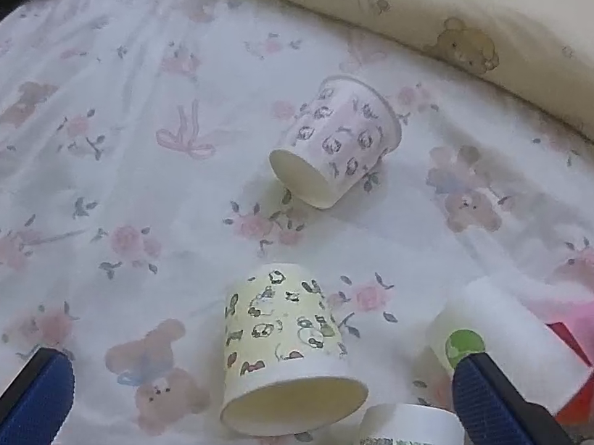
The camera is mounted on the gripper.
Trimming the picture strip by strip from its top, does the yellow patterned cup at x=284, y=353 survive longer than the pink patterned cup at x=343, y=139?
yes

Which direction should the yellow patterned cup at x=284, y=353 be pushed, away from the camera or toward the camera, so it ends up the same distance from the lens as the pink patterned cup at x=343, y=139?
away from the camera

